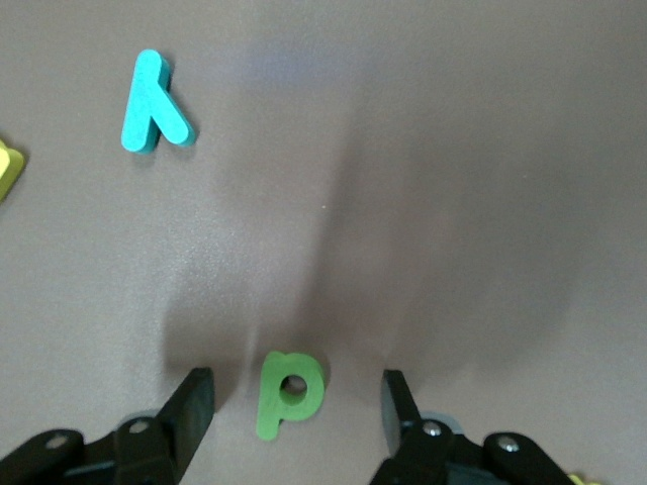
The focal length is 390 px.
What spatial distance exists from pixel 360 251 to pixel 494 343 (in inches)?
2.56

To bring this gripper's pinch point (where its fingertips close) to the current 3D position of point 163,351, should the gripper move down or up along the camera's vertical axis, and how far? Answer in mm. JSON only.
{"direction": "up", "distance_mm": 18}

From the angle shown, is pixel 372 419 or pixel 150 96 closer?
pixel 150 96

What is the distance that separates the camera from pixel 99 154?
14.4 cm

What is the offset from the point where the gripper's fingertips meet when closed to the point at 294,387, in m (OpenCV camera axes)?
(-0.001, -0.004, -0.011)

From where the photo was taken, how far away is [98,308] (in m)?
0.149

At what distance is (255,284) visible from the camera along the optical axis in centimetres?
14.9

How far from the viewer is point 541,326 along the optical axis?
6.05 inches

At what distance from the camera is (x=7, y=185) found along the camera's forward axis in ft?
0.465

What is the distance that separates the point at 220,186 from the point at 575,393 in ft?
0.534

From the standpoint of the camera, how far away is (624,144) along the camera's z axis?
0.484ft

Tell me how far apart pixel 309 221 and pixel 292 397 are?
68 mm

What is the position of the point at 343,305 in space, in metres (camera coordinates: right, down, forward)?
(0.007, 0.024, 0.151)

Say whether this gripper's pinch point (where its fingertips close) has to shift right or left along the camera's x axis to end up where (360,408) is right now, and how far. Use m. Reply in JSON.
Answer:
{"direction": "right", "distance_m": 0.024}

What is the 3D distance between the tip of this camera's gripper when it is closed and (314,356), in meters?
0.020

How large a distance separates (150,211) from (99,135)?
0.108 feet

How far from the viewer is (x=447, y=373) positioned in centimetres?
15.5

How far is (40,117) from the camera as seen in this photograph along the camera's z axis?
0.465 ft

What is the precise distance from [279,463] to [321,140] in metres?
0.128

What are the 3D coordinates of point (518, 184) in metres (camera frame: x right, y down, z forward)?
(0.073, -0.023, 0.148)

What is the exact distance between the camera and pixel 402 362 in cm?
15.4

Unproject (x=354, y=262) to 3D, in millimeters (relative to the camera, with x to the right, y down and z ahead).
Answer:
(11, 7, 149)

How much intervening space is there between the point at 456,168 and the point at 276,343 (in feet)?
0.314
